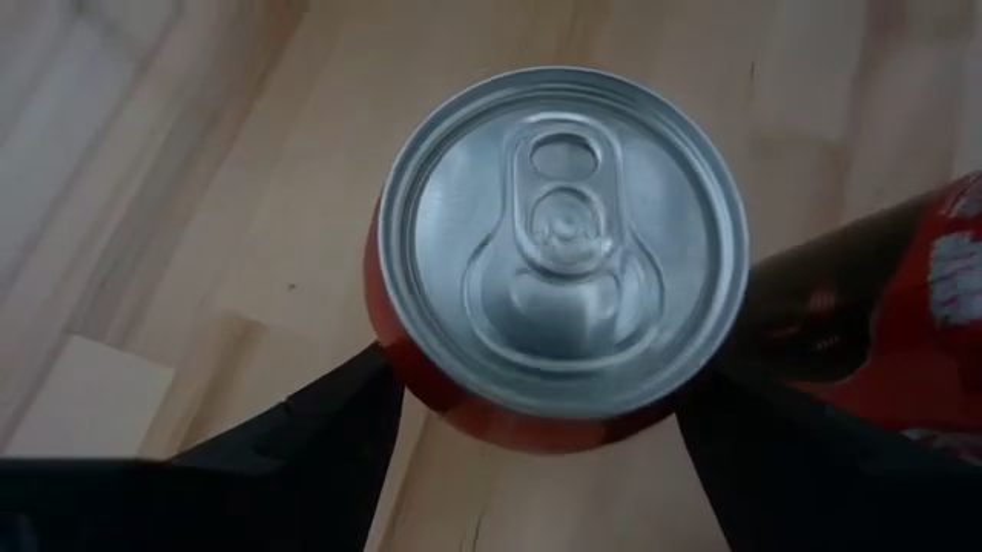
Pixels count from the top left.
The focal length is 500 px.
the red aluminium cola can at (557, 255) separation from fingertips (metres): 0.041
